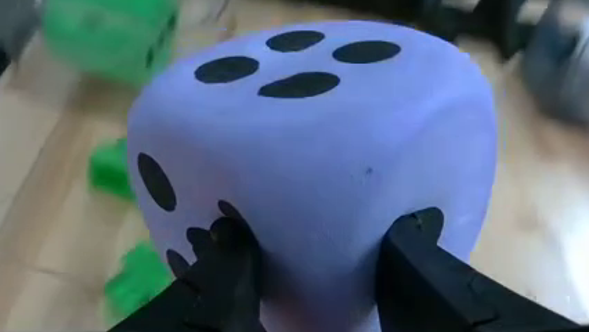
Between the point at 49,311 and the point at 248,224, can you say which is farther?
the point at 49,311

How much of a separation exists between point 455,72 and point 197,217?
0.069m

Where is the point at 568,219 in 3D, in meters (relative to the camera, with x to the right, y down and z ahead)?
(0.250, 0.048, 0.416)

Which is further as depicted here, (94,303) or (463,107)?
(94,303)

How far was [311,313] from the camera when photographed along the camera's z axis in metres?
0.093

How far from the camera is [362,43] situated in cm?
12.0

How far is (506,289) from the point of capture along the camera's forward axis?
7.0 centimetres

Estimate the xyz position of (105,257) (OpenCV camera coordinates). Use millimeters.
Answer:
(-125, 61, 294)

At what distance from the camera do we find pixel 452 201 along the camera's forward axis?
0.361 feet

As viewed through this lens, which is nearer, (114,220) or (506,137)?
(114,220)

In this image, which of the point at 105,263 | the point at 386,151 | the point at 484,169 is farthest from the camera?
the point at 105,263

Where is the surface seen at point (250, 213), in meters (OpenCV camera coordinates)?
(-0.009, 0.009, 0.088)

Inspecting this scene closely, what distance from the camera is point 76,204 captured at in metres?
0.314

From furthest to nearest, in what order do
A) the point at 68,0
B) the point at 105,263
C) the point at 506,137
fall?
1. the point at 506,137
2. the point at 68,0
3. the point at 105,263

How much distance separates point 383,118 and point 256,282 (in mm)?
40

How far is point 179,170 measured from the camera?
0.333 ft

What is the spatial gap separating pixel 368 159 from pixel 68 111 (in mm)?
349

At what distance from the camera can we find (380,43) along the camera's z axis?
119 mm

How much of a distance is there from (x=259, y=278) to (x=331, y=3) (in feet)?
1.758

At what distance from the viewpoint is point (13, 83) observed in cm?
37.3

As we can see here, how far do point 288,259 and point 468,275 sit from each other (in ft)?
0.106

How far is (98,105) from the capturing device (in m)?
0.369
